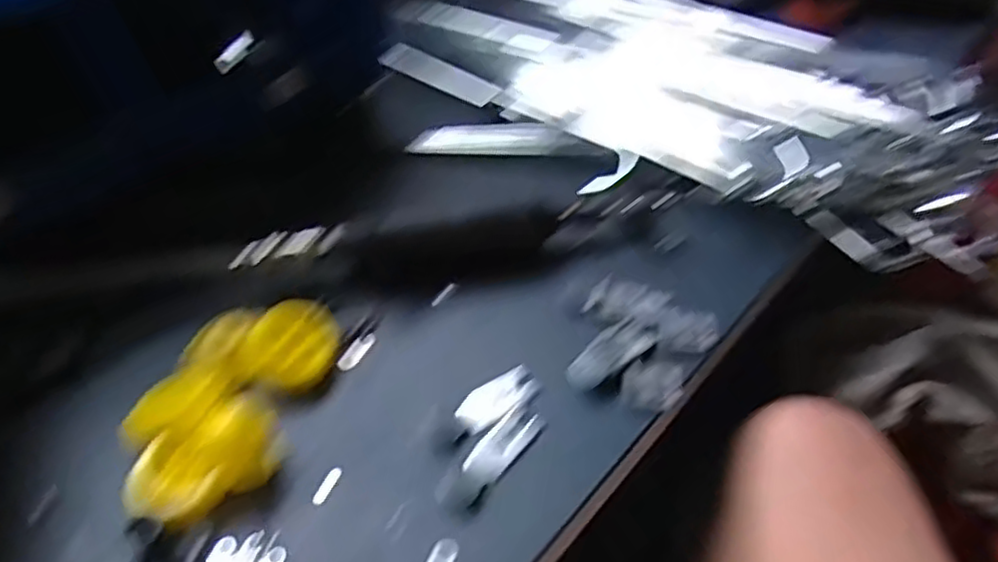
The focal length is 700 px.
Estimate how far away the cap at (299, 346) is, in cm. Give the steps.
Edges: (245, 341), (340, 341)
Actual size ~ 5.6 cm
Size in pixels = 340 - 245 = 95 px
Depth = focal length * actual size / size in pixels = 700 * 5.6 / 95 = 41.3 cm
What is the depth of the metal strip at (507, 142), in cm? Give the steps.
Edges: (404, 148), (609, 151)
Actual size ~ 16.9 cm
Size in pixels = sqrt((609 - 404)**2 + (151 - 148)**2) = 205 px
Depth = focal length * actual size / size in pixels = 700 * 16.9 / 205 = 57.7 cm
